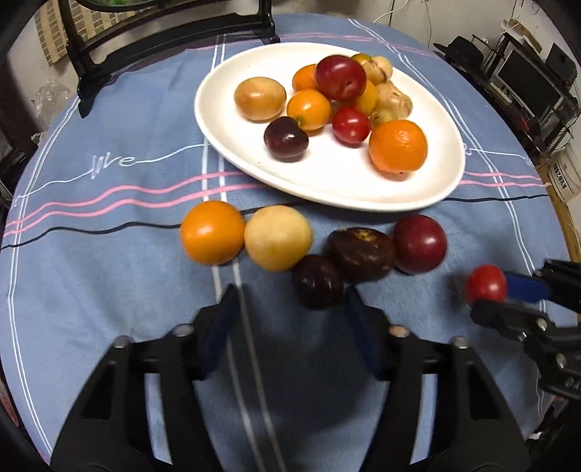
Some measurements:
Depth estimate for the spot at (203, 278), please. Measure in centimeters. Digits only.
13.0

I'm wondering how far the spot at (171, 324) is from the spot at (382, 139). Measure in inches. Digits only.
7.2

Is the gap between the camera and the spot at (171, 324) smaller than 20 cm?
Yes.

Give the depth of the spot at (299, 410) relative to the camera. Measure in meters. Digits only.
0.100

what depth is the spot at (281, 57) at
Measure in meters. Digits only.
0.210

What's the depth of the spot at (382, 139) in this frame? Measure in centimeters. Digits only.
13.5

